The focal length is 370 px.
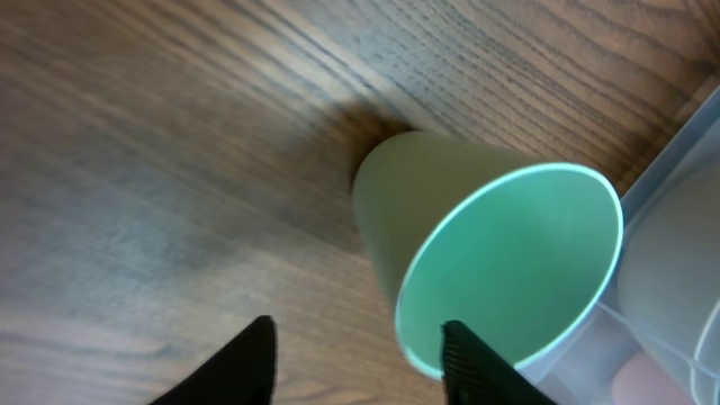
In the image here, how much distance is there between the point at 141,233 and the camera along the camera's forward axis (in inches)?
6.03

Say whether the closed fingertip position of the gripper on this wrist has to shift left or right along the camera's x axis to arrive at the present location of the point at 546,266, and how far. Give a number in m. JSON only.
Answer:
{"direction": "right", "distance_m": 0.071}

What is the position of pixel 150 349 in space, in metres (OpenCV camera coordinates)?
(-0.103, 0.071, 0.176)

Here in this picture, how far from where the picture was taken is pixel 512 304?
13.9 cm

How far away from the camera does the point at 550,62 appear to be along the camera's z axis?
0.179m

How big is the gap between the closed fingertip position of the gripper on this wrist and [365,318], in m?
0.118

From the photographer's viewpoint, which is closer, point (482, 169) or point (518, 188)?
point (482, 169)

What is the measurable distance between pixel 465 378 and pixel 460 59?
5.41 inches

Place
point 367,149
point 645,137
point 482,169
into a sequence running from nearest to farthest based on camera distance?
point 482,169 → point 367,149 → point 645,137

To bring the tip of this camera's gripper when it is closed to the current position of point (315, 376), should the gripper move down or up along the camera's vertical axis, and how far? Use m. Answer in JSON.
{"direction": "down", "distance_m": 0.068}

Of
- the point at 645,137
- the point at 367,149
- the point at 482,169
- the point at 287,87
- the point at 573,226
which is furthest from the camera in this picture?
the point at 645,137

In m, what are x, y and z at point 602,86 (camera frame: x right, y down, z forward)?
(0.129, -0.063, 0.193)

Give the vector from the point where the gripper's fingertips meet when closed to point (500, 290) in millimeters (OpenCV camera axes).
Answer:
(56, 1, 51)

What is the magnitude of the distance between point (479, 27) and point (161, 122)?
140 millimetres

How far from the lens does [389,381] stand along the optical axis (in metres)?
0.236

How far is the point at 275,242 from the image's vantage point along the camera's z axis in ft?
0.568

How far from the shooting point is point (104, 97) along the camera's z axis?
131 mm

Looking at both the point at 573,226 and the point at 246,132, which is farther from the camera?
the point at 246,132

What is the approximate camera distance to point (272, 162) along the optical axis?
0.158 m

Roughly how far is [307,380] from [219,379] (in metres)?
0.170

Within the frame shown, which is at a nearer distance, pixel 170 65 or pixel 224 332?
pixel 170 65

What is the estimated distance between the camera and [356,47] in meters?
0.150

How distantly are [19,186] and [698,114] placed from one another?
34.3cm

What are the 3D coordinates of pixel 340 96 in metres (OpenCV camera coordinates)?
(-0.009, -0.046, 0.155)

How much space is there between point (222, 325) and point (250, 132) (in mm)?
99

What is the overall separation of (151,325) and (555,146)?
0.226 meters

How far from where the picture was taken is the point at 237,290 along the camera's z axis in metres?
0.177
